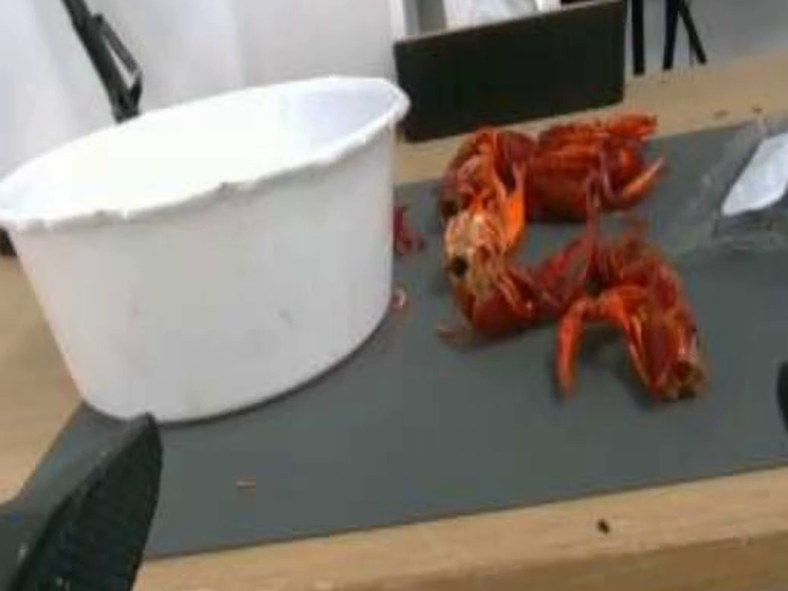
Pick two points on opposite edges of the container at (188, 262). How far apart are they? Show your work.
Real size ≈ 18.2 cm
Opposite edges: (44, 316), (392, 187)
Size in pixels = √((392 − 44)² + (316 − 187)²) = 371 px
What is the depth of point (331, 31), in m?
0.813
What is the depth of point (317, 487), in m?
0.312
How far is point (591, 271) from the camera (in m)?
0.405
